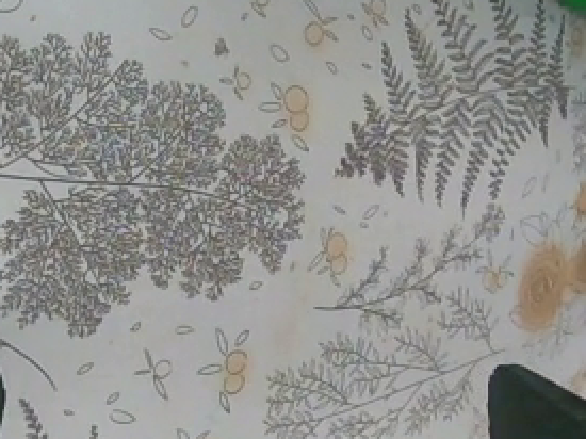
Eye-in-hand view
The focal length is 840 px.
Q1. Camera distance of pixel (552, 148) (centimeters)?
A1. About 41.4 cm

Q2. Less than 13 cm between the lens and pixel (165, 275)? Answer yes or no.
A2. No

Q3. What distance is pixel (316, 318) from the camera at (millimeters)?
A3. About 323 mm

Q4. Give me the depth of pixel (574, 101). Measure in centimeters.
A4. About 42.1 cm

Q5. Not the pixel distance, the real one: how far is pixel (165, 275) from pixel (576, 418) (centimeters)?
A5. About 17.9 cm

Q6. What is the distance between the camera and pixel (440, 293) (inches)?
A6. About 14.7 in

